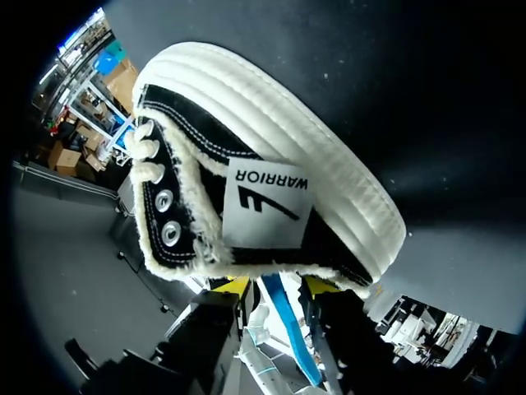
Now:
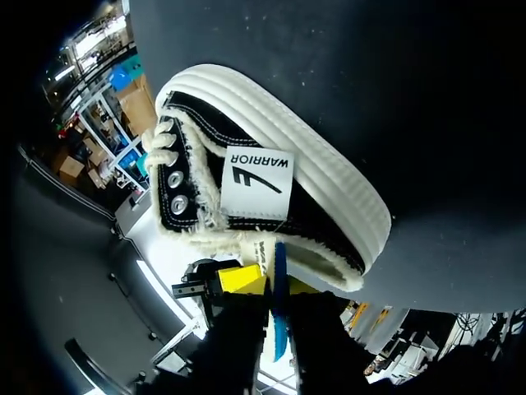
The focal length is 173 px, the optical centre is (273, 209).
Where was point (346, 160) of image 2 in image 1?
[370, 174]
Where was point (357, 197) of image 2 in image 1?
[376, 224]
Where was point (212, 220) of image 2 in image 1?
[213, 255]
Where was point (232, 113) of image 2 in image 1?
[222, 112]
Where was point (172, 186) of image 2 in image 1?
[160, 209]
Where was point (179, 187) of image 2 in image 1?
[169, 211]
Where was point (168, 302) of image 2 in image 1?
hidden
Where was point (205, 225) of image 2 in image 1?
[205, 262]
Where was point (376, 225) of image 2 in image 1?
[389, 251]
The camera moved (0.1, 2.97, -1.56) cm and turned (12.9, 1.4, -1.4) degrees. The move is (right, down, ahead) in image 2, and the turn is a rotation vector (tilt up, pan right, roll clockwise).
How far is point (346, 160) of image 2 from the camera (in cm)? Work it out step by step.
Match in image 1: (370, 174)
Lens distortion: too large to triangulate
Estimated depth ≈ 8.8 cm
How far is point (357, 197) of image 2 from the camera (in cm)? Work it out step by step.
Match in image 1: (376, 224)
Lens distortion: too large to triangulate
Estimated depth ≈ 8.3 cm
